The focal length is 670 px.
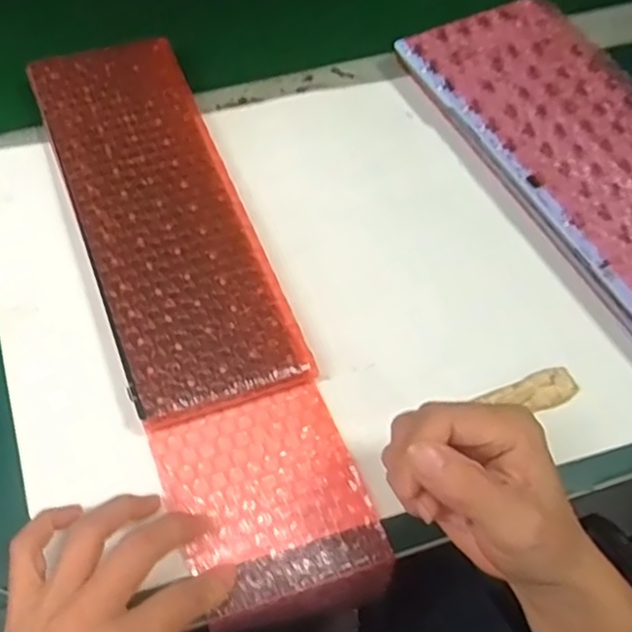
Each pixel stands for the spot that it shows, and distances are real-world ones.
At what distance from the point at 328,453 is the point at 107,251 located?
17.4 cm

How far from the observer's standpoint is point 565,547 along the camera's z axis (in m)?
0.300

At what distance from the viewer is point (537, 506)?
0.296 metres

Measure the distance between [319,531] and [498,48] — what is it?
375 millimetres

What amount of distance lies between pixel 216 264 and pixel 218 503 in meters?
0.141

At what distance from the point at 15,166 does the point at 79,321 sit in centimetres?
12.5

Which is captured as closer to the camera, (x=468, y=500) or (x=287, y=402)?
(x=468, y=500)

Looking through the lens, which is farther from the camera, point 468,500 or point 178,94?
point 178,94

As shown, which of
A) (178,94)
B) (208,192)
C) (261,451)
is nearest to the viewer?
(261,451)

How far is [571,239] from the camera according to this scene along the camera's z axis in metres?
0.450

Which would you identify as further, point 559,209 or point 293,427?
point 559,209

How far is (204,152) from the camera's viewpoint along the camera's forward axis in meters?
0.444

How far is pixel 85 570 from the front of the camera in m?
0.279

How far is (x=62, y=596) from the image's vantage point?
268 millimetres

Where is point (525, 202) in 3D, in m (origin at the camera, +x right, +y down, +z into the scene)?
(0.130, -0.071, 0.468)

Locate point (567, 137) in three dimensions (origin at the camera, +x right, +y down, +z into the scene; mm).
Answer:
(160, -116, 488)

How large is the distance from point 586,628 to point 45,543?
25.5cm

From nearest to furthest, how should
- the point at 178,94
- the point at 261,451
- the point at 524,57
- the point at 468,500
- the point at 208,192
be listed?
1. the point at 468,500
2. the point at 261,451
3. the point at 208,192
4. the point at 178,94
5. the point at 524,57

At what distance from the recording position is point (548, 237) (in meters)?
0.461

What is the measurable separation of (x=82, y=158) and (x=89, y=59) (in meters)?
0.094

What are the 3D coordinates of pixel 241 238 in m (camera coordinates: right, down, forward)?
(-0.048, -0.047, 0.412)

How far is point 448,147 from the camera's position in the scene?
1.642 ft

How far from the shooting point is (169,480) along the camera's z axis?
341mm
